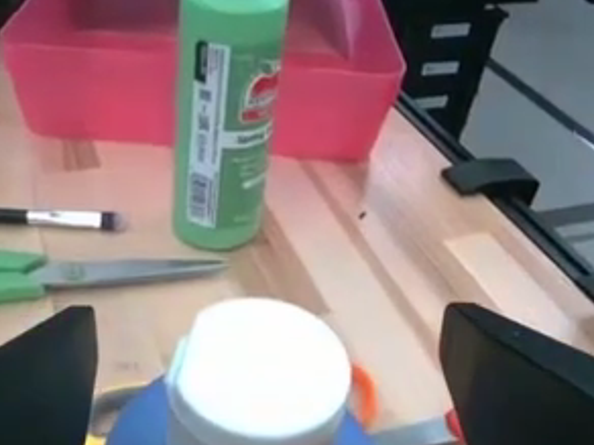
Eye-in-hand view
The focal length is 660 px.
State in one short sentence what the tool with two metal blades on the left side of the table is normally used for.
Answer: It is used for cutting things such as paper or fabric.
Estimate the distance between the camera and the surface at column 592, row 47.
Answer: Approx. 306.9 centimetres.
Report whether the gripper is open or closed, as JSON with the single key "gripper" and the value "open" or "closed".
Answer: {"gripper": "open"}
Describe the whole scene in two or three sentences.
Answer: A wooden tabletop holds a green bottle with a label, green-handled scissors, a brush tip and a pinkish-red bin. In the foreground, a blue item with a white cap sits between two black gripper fingers, with parts of other tools visible around it. A dark drawer unit stands beyond the table at the upper right.
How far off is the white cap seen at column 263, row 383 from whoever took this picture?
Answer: Approx. 9.9 centimetres.
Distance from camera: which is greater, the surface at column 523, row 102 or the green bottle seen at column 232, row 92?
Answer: The surface at column 523, row 102.
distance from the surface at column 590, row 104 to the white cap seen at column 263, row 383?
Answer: Approx. 277.7 centimetres.
